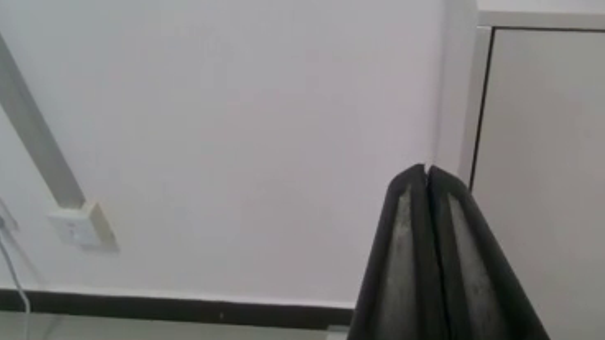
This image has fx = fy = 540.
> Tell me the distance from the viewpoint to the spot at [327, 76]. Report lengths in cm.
Somewhere near 72.7 centimeters.
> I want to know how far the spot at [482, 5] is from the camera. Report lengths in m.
It's roughly 0.326 meters from the lens.
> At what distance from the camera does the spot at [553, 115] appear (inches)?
It's about 14.3 inches away.
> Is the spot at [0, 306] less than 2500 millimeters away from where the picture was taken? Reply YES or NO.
YES.
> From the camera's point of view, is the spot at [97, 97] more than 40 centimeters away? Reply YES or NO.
YES.
